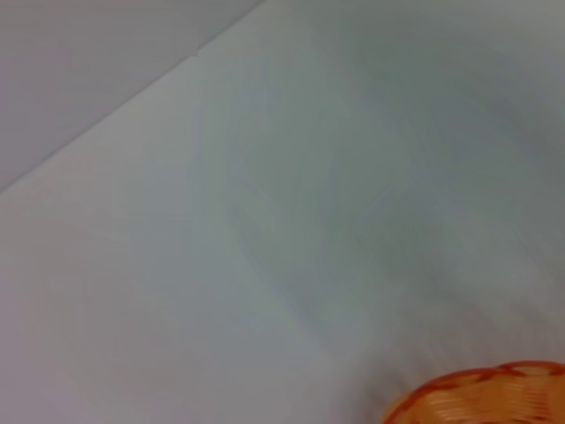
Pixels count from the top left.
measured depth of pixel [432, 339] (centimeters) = 28.3
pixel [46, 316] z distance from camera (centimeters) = 29.0
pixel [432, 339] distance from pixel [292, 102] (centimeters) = 15.9
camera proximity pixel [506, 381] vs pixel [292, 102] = pixel [506, 381]
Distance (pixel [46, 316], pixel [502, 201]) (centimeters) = 25.9
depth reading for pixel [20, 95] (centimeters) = 28.4
